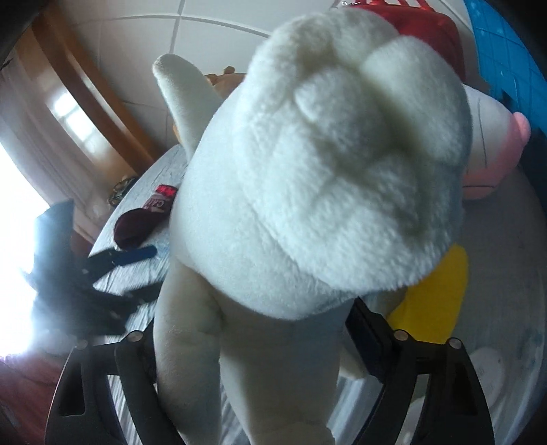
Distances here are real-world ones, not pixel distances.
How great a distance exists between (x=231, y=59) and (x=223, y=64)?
1.27 inches

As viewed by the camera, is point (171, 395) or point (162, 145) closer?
point (171, 395)

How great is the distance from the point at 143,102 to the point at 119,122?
0.448ft

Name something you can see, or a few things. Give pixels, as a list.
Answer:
- white plush toy [325, 171]

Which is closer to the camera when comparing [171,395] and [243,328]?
[171,395]

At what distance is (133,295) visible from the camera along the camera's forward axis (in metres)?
0.206

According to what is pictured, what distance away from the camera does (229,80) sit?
34.2 centimetres

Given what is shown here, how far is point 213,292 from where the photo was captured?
76mm

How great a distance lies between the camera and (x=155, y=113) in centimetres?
63.7

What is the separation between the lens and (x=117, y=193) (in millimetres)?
793

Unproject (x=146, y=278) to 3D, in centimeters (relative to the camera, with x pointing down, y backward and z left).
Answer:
(7.9, -31.1, 20.9)

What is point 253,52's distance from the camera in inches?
16.17

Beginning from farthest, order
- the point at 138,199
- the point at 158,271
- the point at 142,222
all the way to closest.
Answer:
1. the point at 138,199
2. the point at 142,222
3. the point at 158,271

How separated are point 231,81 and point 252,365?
1.481ft

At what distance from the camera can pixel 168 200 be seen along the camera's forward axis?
1.372 ft

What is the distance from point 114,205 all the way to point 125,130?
343 mm

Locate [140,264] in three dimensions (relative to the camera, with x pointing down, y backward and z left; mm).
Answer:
(60, -341, 242)

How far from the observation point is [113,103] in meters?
0.573
